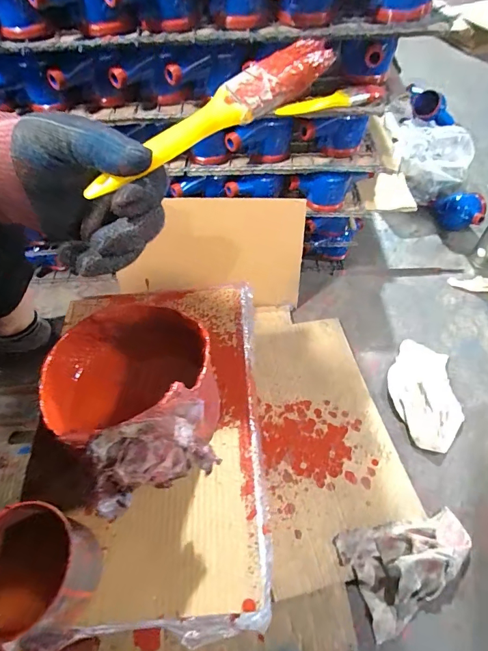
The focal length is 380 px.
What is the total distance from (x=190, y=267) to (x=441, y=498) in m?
0.611

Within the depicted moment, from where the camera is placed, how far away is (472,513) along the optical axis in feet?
1.953

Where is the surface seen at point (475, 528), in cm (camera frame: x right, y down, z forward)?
(35.5, 31.2, 58.6)

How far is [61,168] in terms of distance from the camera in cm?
23.9

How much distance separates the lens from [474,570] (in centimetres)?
56.0

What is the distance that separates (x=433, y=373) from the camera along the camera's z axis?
2.424 ft

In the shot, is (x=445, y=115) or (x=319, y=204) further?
(x=445, y=115)

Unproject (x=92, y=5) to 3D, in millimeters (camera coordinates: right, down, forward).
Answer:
(-184, -390, 465)

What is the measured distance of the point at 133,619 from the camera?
340mm

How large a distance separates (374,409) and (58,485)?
53.3cm

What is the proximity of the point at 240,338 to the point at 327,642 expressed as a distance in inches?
16.27

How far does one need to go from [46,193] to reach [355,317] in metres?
0.696

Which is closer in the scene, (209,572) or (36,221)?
(36,221)

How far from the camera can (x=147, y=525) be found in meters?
0.389

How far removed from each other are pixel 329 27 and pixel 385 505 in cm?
70.7

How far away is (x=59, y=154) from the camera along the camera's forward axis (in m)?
0.232

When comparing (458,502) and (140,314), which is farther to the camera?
(458,502)

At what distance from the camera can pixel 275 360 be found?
737mm

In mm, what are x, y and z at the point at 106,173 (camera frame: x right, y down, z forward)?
(-85, -94, 237)

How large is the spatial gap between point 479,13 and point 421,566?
2.062 metres

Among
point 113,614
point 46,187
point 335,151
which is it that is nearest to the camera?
point 46,187

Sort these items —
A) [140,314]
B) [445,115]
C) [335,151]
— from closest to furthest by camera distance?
[140,314]
[335,151]
[445,115]

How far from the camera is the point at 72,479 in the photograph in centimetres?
40.9
